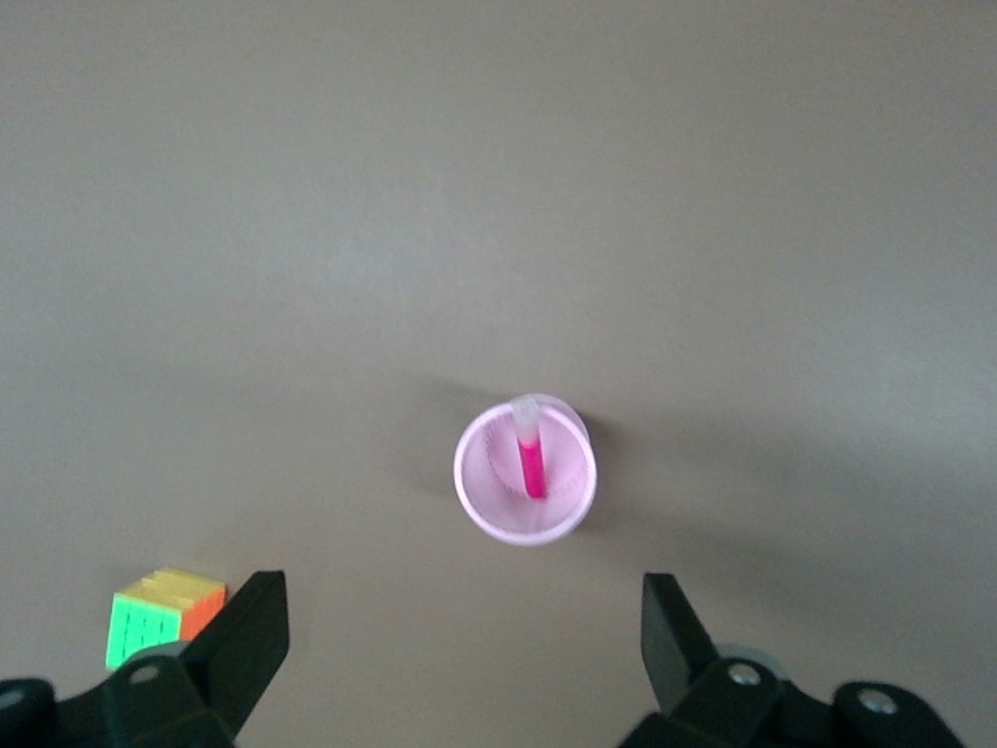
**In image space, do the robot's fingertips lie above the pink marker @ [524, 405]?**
no

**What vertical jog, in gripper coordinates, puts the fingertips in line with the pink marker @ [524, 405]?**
0.029 m up

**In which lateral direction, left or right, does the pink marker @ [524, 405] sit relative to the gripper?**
right

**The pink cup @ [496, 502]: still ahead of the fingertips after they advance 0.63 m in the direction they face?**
no

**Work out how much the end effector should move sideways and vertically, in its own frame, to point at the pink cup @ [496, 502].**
0.005 m to the right, then 0.048 m down

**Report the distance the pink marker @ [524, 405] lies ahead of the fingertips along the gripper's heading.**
0.207 m

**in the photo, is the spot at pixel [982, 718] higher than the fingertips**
no

